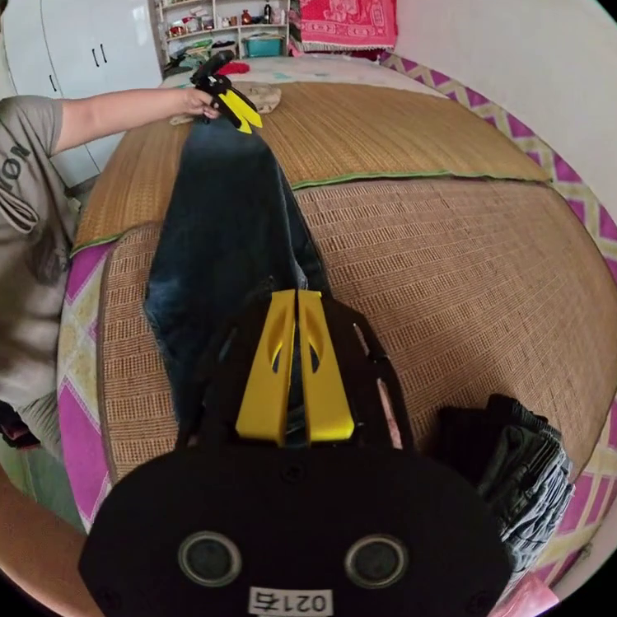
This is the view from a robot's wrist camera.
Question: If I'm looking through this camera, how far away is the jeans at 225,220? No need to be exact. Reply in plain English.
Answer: Roughly 0.45 metres.

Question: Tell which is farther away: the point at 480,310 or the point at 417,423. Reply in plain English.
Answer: The farther one is the point at 480,310.

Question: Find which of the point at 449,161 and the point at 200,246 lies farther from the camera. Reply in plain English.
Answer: That would be the point at 449,161.

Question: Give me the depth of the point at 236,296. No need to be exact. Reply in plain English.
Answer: About 0.39 metres from the camera.

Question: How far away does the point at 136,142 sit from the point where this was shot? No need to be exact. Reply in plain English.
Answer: 0.64 metres, roughly.

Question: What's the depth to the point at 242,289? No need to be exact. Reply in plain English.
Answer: Roughly 0.39 metres.

